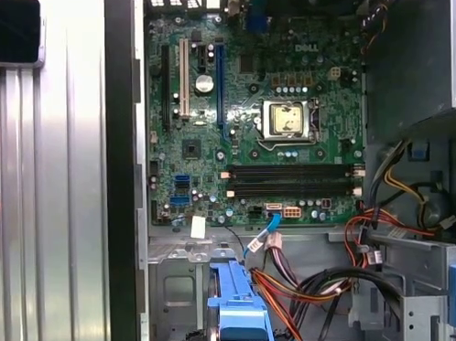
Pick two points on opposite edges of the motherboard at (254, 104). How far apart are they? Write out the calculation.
True size: about 23.1 cm
Endpoints: (254, 23), (256, 224)
Size in pixels = sqrt((256 - 254)^2 + (224 - 23)^2) = 201 px
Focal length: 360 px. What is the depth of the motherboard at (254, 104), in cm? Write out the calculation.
Distance = focal length * true size / size in pixels = 360 * 23.1 / 201 = 41.4 cm
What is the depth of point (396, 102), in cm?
35.8
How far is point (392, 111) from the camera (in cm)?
36.8
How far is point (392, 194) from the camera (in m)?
0.427
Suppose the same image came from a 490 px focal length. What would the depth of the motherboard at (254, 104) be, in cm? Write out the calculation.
Distance = focal length * true size / size in pixels = 490 * 23.1 / 201 = 56.3 cm
